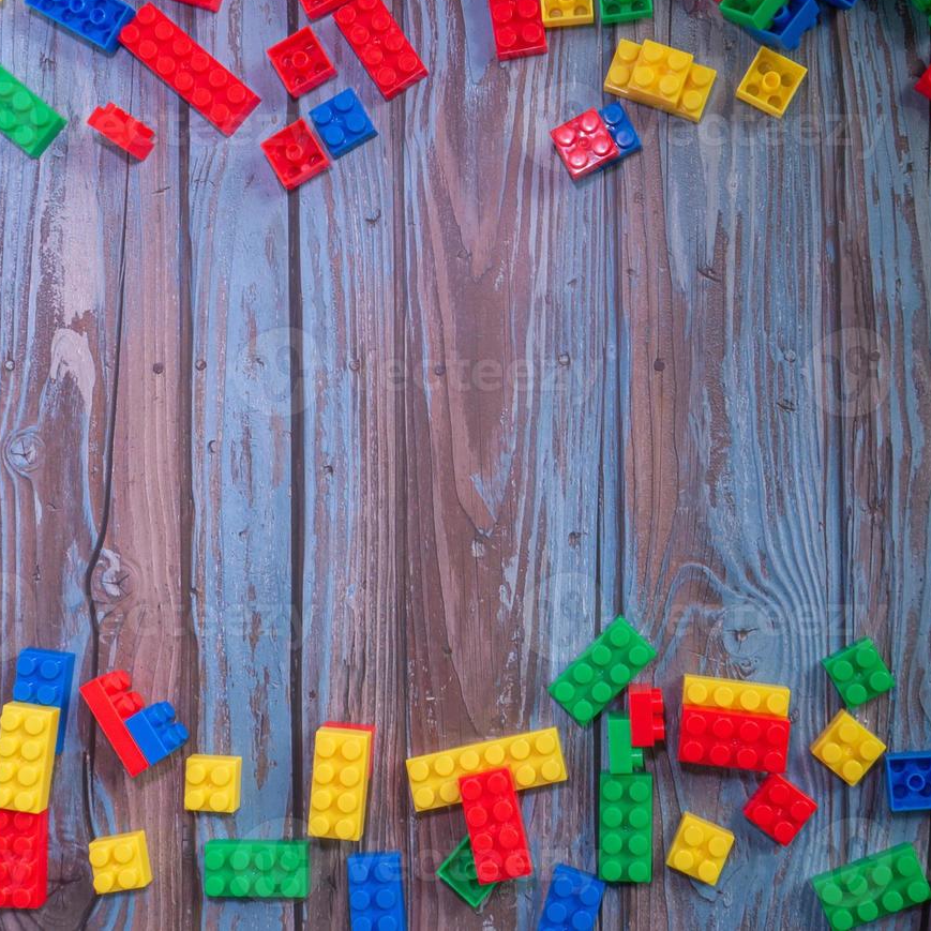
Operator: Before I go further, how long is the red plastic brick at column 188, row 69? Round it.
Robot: In the real world, the longest dimension of the red plastic brick at column 188, row 69 is about 2 inches.
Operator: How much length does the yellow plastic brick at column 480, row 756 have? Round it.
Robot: The length of the yellow plastic brick at column 480, row 756 is about 2 inches.
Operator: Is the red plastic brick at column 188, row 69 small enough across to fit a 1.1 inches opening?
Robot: yes
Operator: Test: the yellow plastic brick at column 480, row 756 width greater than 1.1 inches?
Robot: no
